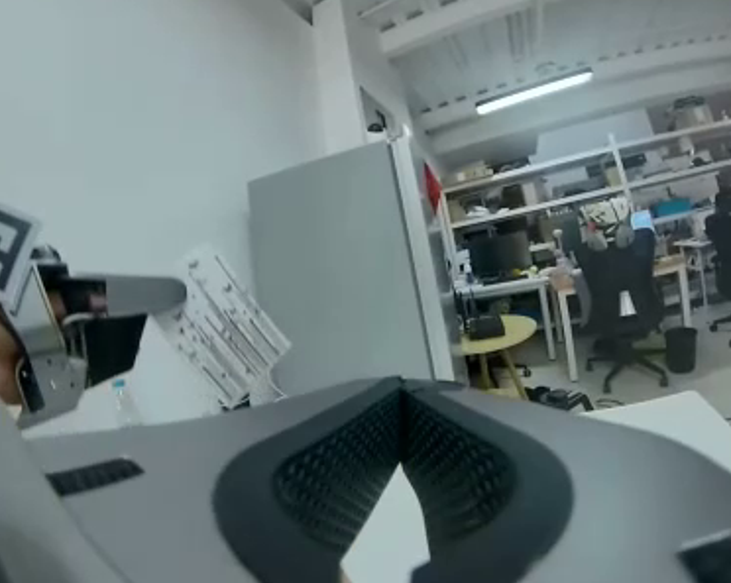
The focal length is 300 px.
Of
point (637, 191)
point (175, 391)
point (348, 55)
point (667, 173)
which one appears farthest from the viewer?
point (637, 191)

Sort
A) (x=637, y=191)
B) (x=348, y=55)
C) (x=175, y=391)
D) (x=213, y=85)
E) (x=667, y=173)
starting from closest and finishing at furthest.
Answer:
(x=175, y=391), (x=213, y=85), (x=348, y=55), (x=667, y=173), (x=637, y=191)

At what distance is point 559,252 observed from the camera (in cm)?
226.4

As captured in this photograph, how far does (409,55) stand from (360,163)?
2.143m

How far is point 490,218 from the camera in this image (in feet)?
9.654

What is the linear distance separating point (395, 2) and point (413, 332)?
7.153 feet

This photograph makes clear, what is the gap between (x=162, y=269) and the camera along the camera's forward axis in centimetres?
75.8

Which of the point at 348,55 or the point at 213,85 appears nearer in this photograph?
the point at 213,85

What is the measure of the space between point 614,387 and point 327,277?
2.052m

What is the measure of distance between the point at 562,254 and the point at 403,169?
2.220m

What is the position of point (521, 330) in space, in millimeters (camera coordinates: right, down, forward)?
(759, 215, 1358)

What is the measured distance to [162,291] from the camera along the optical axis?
0.770 feet

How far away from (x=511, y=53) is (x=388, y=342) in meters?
2.947

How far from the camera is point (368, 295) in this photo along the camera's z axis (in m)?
0.808

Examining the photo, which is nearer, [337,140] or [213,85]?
[213,85]

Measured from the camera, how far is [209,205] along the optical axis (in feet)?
2.932

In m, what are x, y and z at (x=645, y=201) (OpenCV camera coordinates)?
(3.208, -0.899, 2.433)

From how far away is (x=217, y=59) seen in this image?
0.882 m

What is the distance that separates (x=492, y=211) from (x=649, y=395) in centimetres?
247.7

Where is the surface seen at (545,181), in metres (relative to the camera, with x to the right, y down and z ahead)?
(2.149, -1.258, 2.981)

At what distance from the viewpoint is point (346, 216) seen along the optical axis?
799 millimetres

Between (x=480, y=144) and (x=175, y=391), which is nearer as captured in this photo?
(x=175, y=391)

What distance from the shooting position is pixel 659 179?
1993 millimetres
